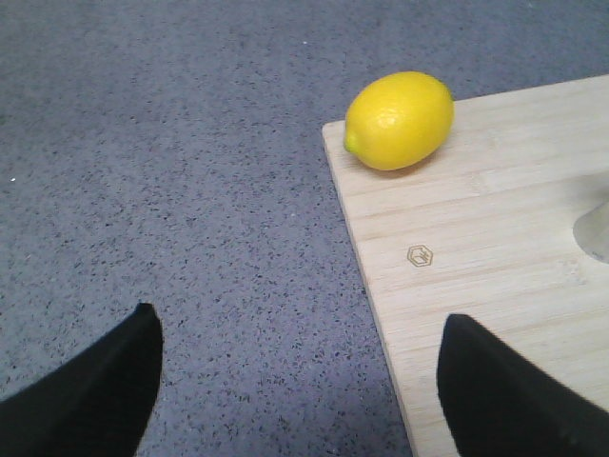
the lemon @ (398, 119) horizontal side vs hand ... right
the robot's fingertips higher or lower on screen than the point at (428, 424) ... higher
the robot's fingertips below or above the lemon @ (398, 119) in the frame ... below
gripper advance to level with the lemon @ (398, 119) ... 22.0 cm
